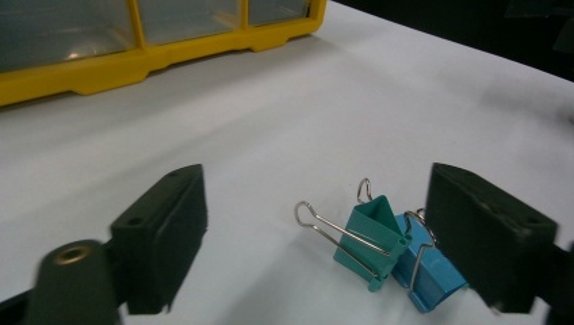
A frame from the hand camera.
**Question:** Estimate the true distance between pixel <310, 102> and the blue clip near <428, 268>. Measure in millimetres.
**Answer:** 189

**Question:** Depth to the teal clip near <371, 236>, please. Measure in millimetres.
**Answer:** 139

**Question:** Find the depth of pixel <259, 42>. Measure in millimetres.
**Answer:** 350

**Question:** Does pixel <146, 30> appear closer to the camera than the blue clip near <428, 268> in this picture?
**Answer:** nope

